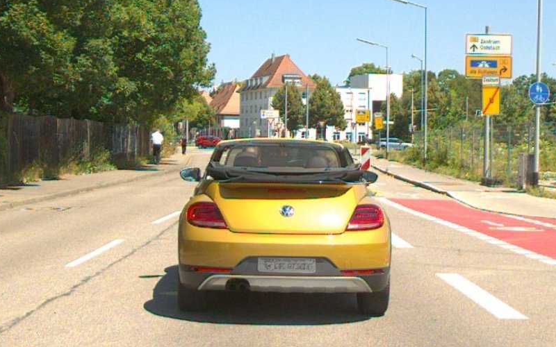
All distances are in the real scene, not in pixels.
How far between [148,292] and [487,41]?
29.1 m

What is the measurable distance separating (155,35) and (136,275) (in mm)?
28991

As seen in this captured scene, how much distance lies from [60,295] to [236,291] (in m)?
3.07

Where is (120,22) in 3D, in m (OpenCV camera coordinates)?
(-5.15, -4.72, 36.55)

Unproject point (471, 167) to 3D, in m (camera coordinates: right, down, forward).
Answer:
(7.96, -0.25, 46.13)

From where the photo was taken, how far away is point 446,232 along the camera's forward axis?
19.0 metres

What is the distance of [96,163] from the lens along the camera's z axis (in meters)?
42.8

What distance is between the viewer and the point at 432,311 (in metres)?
10.2

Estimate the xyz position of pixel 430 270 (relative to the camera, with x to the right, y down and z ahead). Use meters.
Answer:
(1.80, 1.09, 13.33)

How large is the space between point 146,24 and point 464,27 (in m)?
13.6

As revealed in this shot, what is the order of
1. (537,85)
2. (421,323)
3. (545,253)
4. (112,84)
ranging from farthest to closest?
1. (112,84)
2. (537,85)
3. (545,253)
4. (421,323)

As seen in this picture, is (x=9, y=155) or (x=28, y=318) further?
(x=9, y=155)

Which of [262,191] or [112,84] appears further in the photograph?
[112,84]

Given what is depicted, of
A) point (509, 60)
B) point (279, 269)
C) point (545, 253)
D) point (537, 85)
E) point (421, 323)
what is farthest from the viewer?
point (509, 60)

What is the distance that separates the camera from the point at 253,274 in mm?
8417

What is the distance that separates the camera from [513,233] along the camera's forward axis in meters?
19.2

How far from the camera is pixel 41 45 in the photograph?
26.3 metres

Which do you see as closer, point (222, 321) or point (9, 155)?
point (222, 321)

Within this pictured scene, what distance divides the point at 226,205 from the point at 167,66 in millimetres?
38640

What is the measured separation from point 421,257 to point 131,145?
42748mm

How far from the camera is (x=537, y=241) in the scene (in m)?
17.5

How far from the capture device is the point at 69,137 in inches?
1638

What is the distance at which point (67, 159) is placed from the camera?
3903cm
